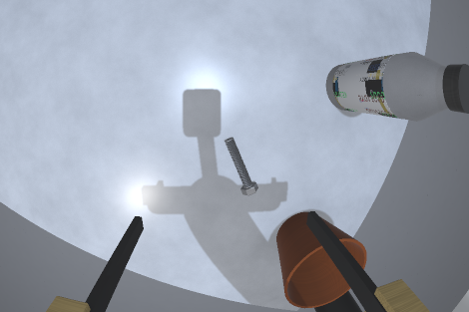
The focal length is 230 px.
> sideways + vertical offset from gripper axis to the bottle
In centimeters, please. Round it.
12 centimetres to the right; 9 centimetres up
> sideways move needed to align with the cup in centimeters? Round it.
12 centimetres to the right
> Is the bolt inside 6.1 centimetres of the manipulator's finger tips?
no
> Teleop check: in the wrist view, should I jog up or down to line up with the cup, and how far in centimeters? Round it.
11 centimetres down
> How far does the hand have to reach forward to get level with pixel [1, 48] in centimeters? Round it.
10 centimetres
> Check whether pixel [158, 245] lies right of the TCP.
no
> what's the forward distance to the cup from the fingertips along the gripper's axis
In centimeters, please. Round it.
7 centimetres
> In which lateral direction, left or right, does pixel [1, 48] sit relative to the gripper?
left
